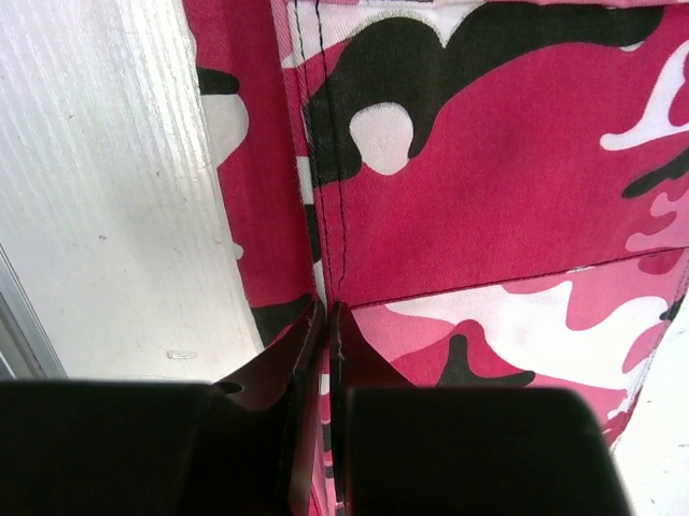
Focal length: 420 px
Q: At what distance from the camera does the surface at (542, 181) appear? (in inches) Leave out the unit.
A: 6.3
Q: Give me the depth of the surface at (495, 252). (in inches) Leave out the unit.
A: 6.7
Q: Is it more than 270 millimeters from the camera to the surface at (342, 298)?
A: no
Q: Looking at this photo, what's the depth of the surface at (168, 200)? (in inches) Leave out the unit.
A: 6.7
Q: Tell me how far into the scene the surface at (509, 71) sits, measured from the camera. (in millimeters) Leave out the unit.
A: 140
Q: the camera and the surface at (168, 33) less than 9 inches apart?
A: yes
